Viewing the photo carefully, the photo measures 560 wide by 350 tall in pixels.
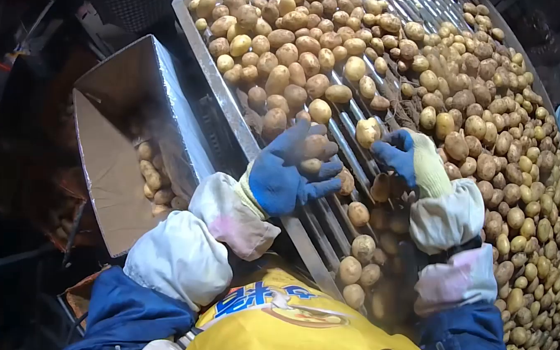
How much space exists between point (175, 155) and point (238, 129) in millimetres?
135

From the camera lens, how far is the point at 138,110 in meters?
0.62

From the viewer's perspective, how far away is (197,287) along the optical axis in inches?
10.64

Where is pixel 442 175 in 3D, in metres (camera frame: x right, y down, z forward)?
(0.231, 0.005, 0.312)

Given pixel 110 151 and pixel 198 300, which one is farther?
pixel 110 151

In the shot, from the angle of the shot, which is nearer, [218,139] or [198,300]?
[198,300]

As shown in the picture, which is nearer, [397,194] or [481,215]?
[481,215]

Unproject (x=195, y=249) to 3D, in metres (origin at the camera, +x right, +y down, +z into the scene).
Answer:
(-0.097, 0.088, 0.276)

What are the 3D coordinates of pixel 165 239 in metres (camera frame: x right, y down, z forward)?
(-0.134, 0.079, 0.274)

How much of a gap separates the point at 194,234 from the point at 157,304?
0.10 meters

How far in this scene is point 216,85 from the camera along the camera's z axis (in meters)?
0.42

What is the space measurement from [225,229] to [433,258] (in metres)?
0.28

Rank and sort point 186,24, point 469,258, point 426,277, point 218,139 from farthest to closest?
point 218,139 → point 186,24 → point 426,277 → point 469,258

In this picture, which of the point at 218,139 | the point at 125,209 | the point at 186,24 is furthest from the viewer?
the point at 218,139

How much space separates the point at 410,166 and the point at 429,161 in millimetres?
30

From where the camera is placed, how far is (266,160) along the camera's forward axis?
31.8 centimetres

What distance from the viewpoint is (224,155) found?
0.73m

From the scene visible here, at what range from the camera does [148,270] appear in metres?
0.25

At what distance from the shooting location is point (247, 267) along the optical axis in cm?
33.9

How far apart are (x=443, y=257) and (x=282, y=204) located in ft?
0.78

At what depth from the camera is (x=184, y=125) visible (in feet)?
1.44

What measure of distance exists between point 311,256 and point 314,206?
95 millimetres

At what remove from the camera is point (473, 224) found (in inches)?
9.96
